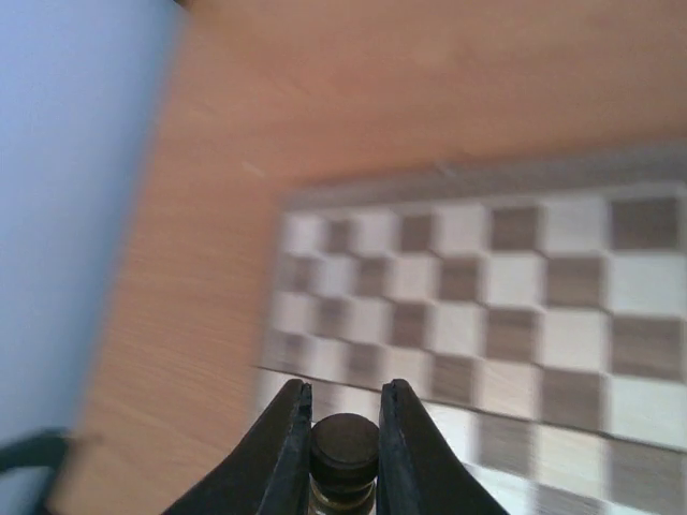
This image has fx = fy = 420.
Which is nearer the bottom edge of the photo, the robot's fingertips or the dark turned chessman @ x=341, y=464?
The dark turned chessman @ x=341, y=464 is closer to the bottom edge than the robot's fingertips.
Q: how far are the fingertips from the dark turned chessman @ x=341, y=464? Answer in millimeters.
I estimate 21 mm.
